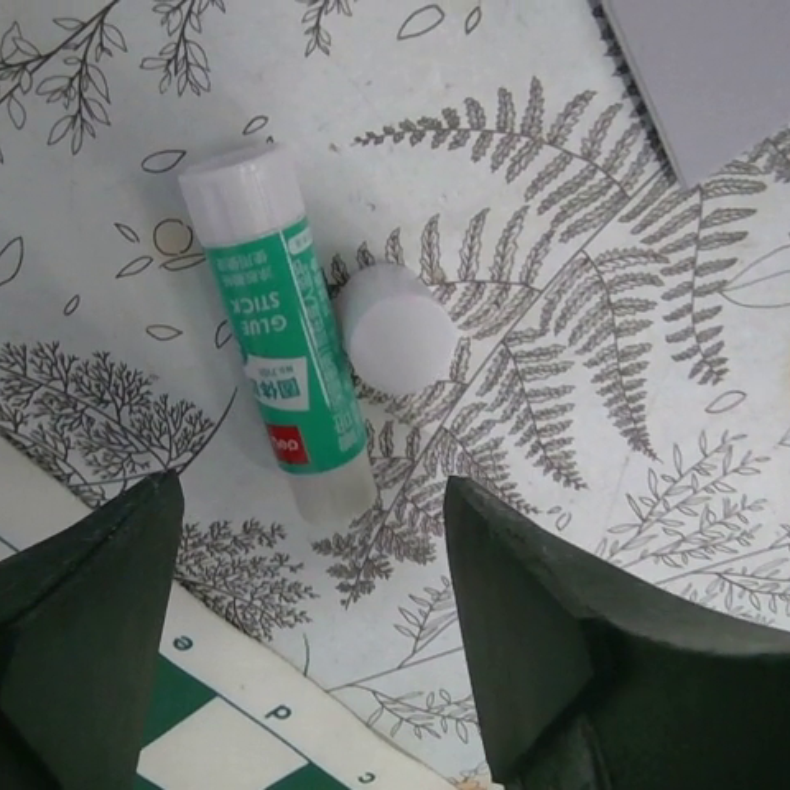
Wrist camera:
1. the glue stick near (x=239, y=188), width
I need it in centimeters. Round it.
about 2 cm
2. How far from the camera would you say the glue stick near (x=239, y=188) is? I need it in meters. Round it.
about 0.11 m
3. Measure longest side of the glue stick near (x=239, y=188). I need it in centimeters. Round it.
about 7 cm
